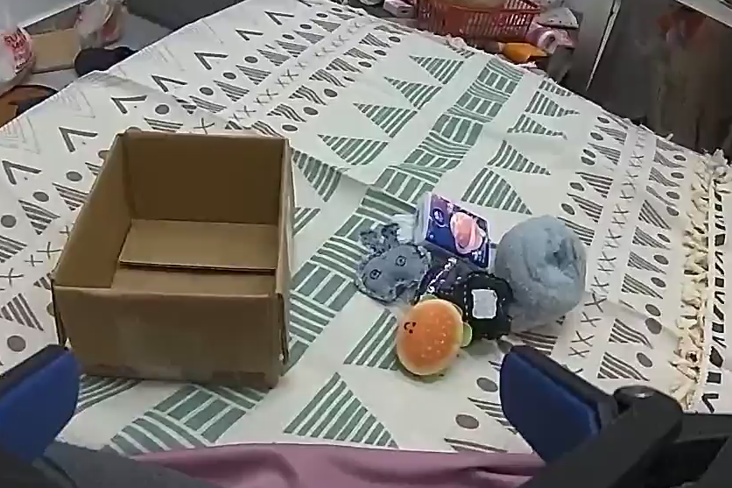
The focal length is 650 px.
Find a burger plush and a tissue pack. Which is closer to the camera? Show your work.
Burger plush: pixel (431, 336), depth ≈ 46.5 cm
Tissue pack: pixel (454, 229), depth ≈ 55.3 cm
Comparison: 46.5 < 55.3
Closer: burger plush
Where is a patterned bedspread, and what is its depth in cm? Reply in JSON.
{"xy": [387, 102], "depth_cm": 79.0}
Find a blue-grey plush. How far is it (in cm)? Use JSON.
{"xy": [391, 271], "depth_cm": 53.2}
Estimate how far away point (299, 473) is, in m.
0.38
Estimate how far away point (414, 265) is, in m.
0.53
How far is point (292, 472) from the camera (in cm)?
38.3
